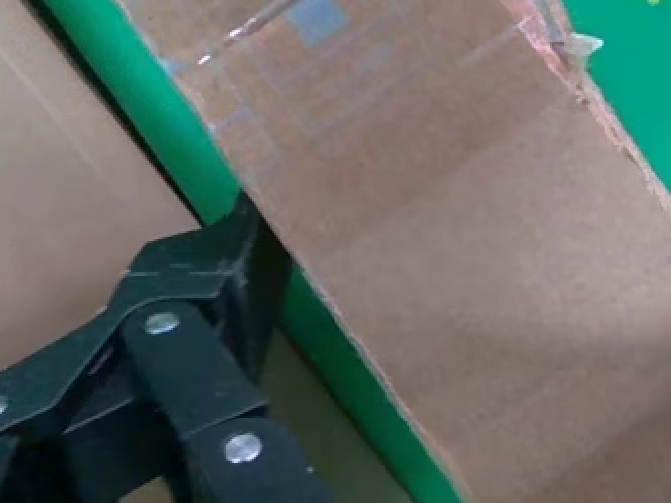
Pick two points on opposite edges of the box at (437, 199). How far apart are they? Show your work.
Real size: about 4.9 cm
Edges: (314, 286), (596, 89)
Apparent size = sqrt((596 - 314)^2 + (286 - 89)^2) = 344 px
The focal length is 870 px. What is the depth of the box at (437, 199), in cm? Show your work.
Distance = focal length * real size / apparent size = 870 * 4.9 / 344 = 12.4 cm
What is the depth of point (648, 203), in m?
0.125
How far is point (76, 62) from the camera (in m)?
0.351
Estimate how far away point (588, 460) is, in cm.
12.4
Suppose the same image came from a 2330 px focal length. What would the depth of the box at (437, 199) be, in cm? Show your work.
Distance = focal length * real size / apparent size = 2330 * 4.9 / 344 = 33.2 cm
